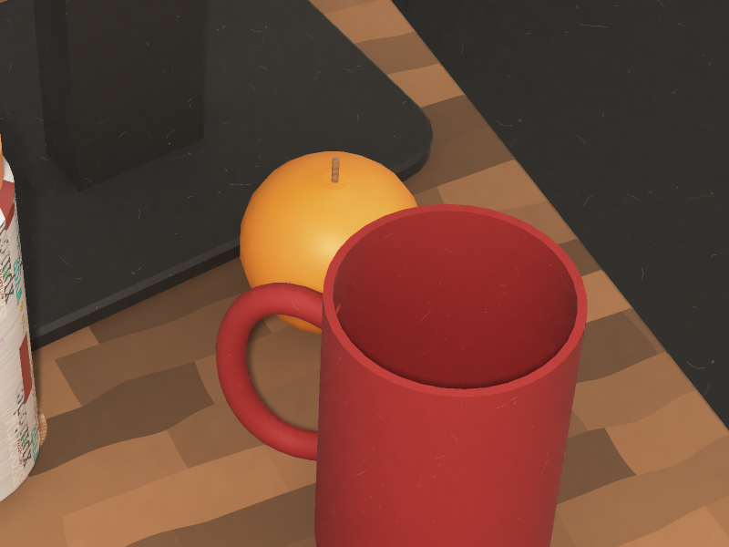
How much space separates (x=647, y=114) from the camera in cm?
229.6

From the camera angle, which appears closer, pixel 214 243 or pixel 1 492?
pixel 1 492

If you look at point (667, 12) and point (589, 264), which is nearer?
point (589, 264)

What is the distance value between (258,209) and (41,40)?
105mm

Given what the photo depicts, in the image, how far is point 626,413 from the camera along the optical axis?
79.5cm

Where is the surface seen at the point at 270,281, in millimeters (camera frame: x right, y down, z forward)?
(-33, 3, 784)

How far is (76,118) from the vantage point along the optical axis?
82.0 cm

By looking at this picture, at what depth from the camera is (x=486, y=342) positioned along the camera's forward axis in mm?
739

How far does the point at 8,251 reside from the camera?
0.68 metres

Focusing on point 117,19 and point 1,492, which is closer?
point 1,492

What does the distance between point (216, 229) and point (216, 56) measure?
9.8 centimetres

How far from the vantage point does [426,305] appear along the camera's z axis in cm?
73.0

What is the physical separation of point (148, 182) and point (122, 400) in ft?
0.33

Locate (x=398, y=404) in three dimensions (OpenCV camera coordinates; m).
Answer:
(0.010, 0.038, 0.655)

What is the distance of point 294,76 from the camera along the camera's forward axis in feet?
2.94

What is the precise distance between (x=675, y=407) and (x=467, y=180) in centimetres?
13.4

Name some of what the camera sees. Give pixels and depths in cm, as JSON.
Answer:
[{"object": "mug", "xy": [438, 331], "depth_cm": 74.0}]

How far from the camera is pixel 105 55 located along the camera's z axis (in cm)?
80.9
